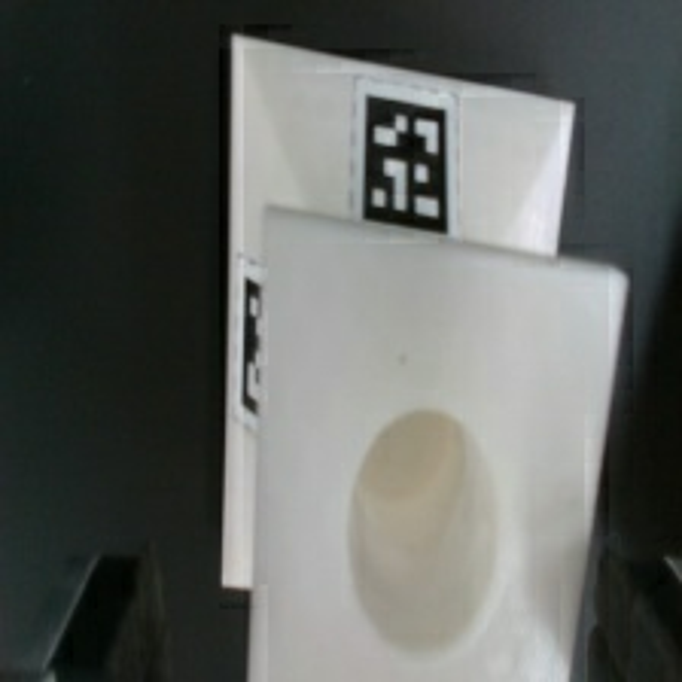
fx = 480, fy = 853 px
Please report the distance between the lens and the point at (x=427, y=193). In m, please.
0.120
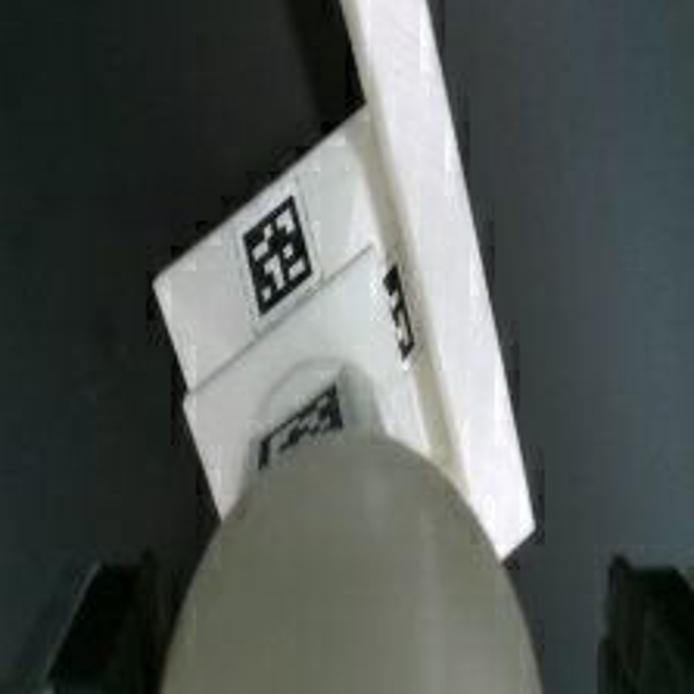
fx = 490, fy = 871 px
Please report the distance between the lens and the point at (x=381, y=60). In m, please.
0.153
